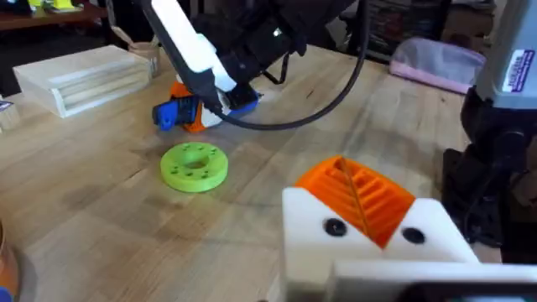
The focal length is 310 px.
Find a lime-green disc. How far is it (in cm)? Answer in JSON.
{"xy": [195, 160], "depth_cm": 42.9}
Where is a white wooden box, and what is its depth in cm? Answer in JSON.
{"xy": [71, 82], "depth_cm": 49.9}
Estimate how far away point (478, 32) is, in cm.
178.7
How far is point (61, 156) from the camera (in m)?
0.419
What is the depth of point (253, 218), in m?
0.369
